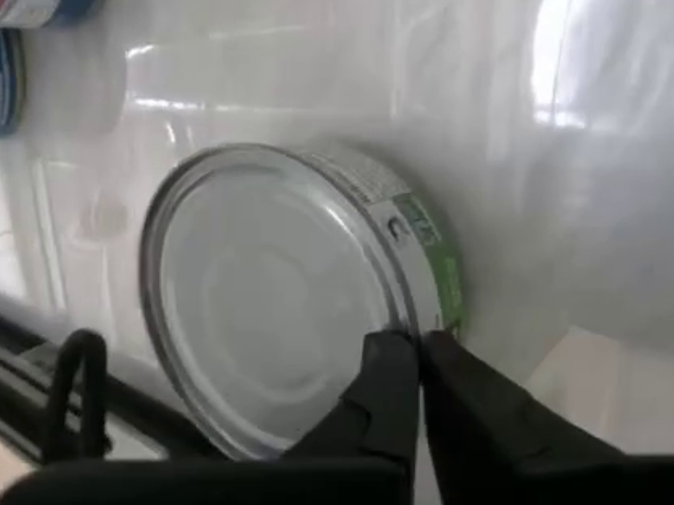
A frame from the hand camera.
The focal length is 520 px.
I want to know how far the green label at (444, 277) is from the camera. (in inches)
~4.7 in.
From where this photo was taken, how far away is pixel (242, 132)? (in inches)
~6.3 in.
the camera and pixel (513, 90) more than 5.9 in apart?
No.
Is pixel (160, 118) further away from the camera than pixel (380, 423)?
Yes.
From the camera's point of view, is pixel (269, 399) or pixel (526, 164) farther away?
Pixel (269, 399).
